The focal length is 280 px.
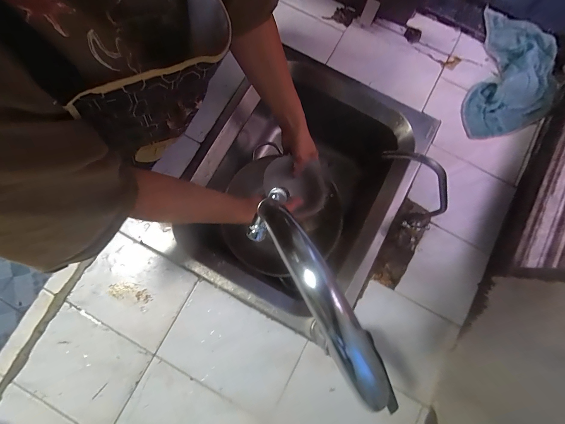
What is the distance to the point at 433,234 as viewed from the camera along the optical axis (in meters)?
0.546

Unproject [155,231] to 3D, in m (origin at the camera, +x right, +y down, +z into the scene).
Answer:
(-0.237, 0.036, 0.515)

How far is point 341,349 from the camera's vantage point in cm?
18.3

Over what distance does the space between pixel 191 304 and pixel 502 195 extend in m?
0.622

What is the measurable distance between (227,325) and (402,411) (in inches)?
13.10

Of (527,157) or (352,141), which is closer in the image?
(527,157)

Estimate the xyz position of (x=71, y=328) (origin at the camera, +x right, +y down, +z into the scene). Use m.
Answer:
(-0.371, 0.204, 0.482)

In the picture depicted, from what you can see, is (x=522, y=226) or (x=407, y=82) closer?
(x=522, y=226)

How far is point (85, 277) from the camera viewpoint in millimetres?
502

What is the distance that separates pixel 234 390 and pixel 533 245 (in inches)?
22.76

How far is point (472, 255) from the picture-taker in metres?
0.541

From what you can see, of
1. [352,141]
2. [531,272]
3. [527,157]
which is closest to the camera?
[531,272]

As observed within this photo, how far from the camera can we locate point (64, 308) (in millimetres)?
487

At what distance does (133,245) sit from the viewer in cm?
51.3

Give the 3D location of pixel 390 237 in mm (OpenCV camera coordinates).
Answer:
(204, 49, 543)

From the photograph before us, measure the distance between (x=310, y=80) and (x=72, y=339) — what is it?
0.665 m

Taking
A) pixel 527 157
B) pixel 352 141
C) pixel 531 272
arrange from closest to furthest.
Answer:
pixel 531 272
pixel 527 157
pixel 352 141

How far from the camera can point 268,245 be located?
2.403ft

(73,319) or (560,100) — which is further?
(560,100)

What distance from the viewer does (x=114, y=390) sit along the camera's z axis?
46.7 centimetres

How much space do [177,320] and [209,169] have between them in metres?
0.286

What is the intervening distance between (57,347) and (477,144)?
2.848 feet

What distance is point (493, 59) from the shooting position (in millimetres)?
601
